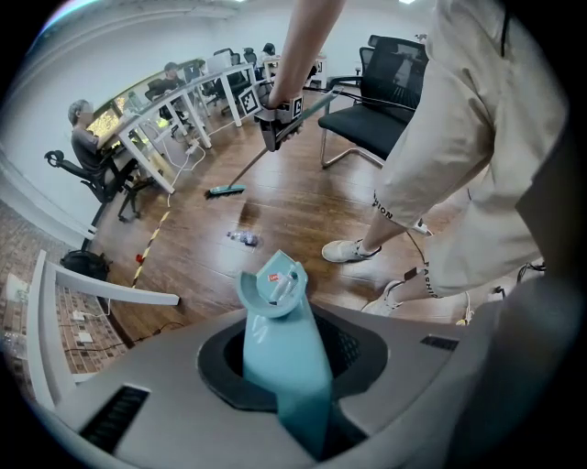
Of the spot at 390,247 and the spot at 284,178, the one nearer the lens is the spot at 390,247.
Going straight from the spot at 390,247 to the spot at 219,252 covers 1.051 metres.
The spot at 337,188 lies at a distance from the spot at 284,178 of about 0.400 metres.
